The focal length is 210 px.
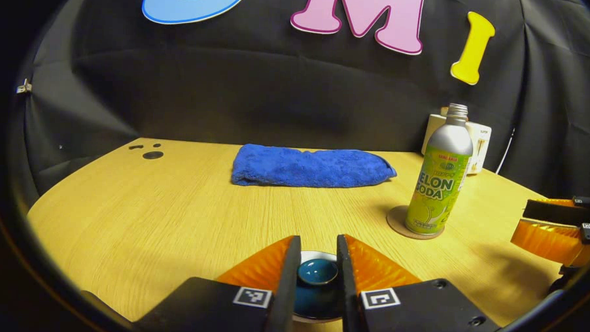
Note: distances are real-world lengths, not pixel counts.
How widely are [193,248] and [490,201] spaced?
21.77 inches

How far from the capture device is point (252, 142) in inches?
21.54

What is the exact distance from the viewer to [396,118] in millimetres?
547

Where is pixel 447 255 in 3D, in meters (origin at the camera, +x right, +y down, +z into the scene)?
(0.184, 0.140, 0.188)

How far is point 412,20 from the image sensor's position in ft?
1.176

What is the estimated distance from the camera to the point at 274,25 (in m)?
0.364

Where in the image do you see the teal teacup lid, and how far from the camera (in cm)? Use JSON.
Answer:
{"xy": [316, 273], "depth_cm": 10.7}

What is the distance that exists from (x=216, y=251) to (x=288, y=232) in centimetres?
9.5

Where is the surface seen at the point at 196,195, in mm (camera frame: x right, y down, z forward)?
(-160, 58, 309)

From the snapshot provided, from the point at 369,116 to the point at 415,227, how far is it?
0.394 metres

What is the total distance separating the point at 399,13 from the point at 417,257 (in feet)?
2.007

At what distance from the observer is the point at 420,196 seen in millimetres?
228

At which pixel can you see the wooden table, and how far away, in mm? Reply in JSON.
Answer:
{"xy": [165, 210], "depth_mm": 251}

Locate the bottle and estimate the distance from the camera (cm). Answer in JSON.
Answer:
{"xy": [441, 178], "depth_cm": 19.9}

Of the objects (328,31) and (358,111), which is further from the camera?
(358,111)

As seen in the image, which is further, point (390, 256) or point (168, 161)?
point (168, 161)

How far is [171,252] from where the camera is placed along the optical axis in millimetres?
182

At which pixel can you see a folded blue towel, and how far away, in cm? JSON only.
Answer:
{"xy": [310, 166], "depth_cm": 41.6}

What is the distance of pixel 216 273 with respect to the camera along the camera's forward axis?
0.563 ft

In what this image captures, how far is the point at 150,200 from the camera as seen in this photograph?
0.863ft

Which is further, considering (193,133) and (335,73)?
(193,133)
